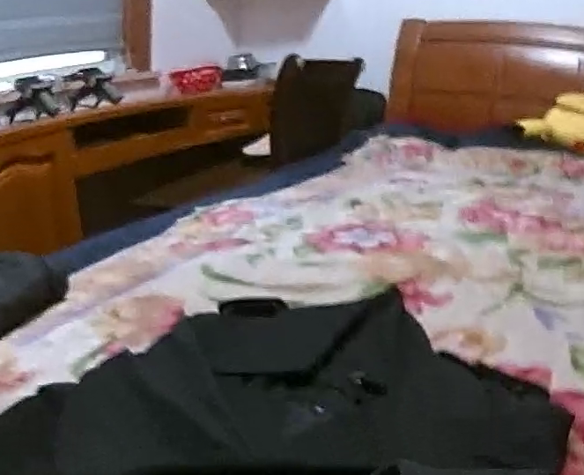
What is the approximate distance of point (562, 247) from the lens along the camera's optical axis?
863 millimetres

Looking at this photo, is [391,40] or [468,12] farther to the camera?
[391,40]

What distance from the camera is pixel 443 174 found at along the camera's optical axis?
1456 mm

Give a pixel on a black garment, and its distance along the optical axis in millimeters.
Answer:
(288, 422), 409 millimeters

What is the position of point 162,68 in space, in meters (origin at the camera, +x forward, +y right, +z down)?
(2.229, -0.580, -0.738)

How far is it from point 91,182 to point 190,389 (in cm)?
129.5

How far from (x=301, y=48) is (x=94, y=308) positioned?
198.9cm

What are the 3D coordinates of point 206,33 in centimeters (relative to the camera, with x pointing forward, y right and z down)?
(241.3, -43.7, -95.8)

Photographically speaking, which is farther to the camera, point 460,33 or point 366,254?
point 460,33

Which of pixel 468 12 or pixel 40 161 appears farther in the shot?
pixel 468 12

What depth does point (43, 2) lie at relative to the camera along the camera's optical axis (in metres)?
1.75

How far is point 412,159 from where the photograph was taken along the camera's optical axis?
1.67m

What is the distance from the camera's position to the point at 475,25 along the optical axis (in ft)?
6.38

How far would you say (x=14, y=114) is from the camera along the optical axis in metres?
1.49

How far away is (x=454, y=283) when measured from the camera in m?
0.71

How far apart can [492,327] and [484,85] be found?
156.7cm

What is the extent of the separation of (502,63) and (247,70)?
3.793ft

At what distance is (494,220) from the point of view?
1038 millimetres
